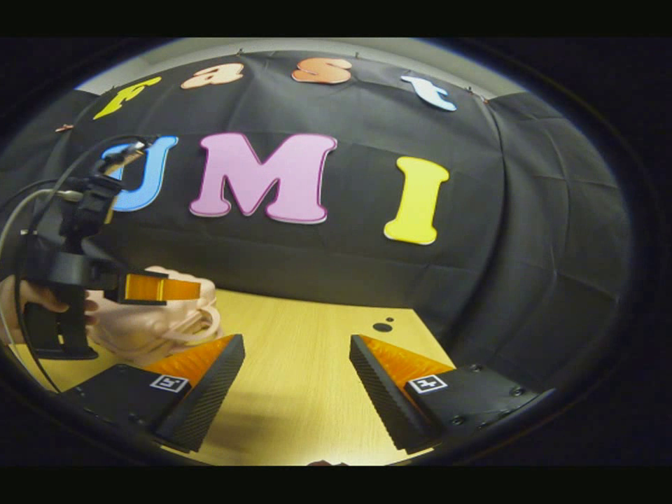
How far does the surface at column 322, row 264 sit from the surface at column 241, row 396, in millimeters?
Answer: 454
Need depth of the surface at column 409, row 129 from the camera. Give it in millimeters.
Answer: 568
What depth would a depth sensor at the camera report for the surface at column 241, row 396, in millimeters?
Answer: 284
For the log: distance between the surface at column 409, row 129 and the surface at column 477, row 213, in millimeters?
Answer: 394
